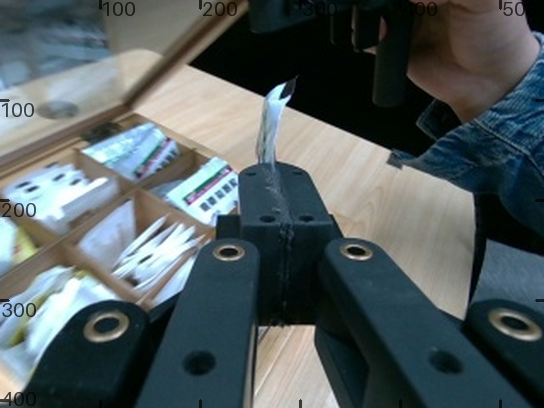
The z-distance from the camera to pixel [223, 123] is 51.1 centimeters.
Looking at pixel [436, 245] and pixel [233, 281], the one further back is pixel [436, 245].
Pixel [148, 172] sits 29.3 centimeters from the camera.
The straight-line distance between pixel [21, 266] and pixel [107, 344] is 19.4 centimeters.
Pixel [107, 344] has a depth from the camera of 5.2 centimeters.
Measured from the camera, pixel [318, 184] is 45.0 centimeters away.
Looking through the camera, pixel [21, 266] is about 20.2 centimeters away.
